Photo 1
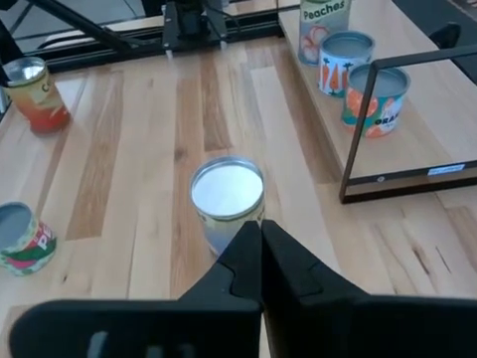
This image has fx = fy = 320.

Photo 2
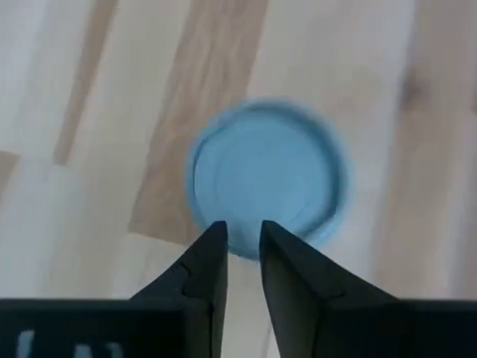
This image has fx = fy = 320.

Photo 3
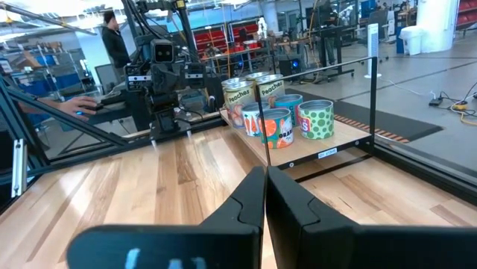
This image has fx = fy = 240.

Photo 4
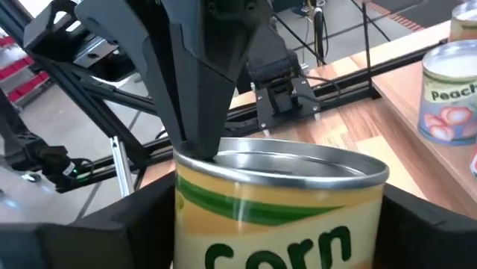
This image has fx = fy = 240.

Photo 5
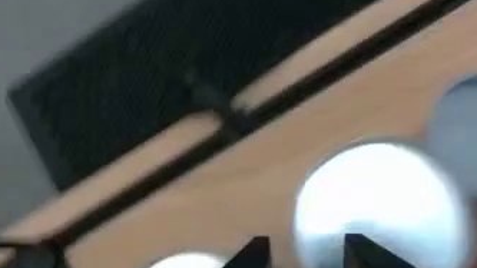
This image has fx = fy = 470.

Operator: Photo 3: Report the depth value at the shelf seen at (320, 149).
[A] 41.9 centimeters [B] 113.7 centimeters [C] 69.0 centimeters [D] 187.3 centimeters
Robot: [A]
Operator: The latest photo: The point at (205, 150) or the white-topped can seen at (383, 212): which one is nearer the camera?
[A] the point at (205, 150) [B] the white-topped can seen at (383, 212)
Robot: [B]
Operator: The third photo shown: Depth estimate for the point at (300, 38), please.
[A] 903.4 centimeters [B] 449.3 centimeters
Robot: [B]
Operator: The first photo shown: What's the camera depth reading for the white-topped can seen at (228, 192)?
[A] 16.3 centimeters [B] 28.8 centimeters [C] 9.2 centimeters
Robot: [B]
